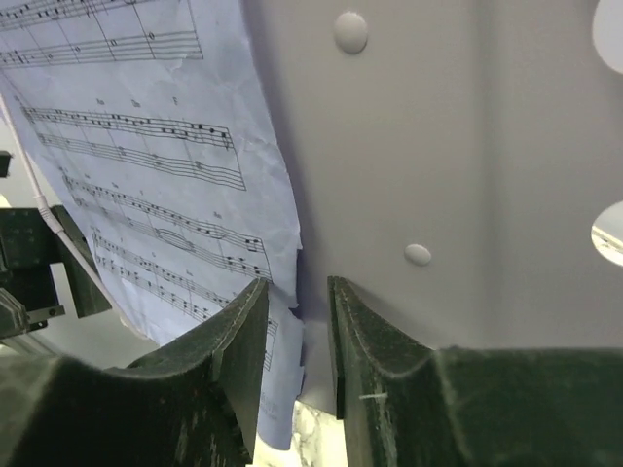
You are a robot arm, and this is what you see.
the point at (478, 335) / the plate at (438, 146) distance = 6 centimetres.
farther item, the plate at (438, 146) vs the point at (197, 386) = The plate at (438, 146).
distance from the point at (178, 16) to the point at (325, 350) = 14 centimetres.
